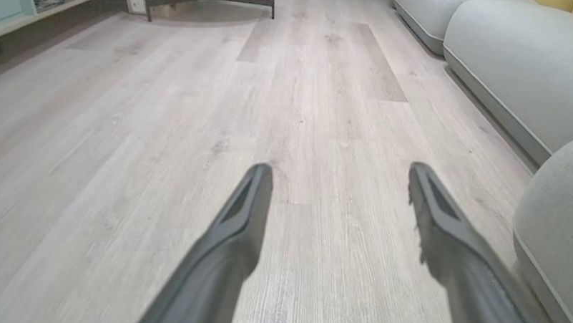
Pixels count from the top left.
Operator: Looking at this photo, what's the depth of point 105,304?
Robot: Approximately 0.67 meters.
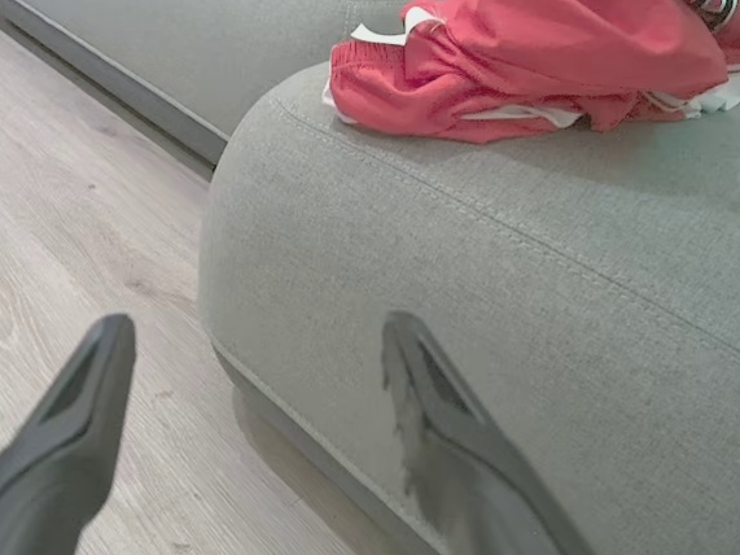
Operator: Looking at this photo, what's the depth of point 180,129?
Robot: Approximately 0.94 meters.
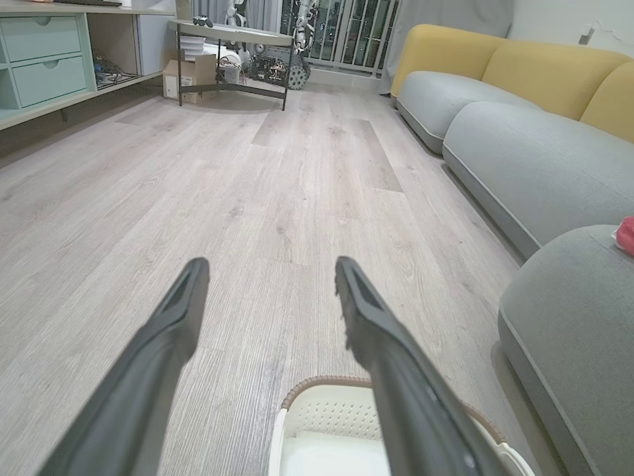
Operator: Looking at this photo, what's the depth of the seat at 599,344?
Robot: Approximately 0.50 meters.
